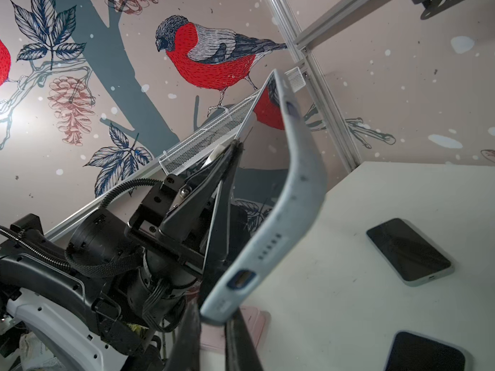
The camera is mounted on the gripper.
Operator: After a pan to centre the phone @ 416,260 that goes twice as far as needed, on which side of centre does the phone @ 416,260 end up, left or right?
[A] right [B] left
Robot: [B]
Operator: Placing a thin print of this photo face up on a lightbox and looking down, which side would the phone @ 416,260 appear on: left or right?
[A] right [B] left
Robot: [A]
